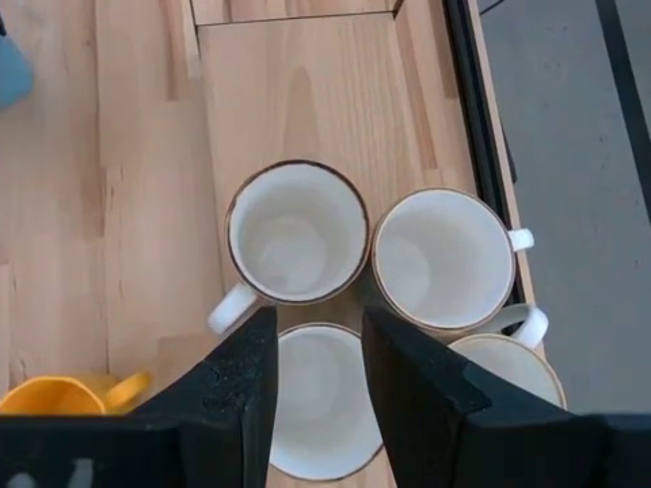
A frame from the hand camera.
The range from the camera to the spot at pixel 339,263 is 28.7 centimetres.
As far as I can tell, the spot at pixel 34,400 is 31.7 centimetres from the camera.
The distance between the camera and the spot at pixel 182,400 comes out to 6.1 centimetres.
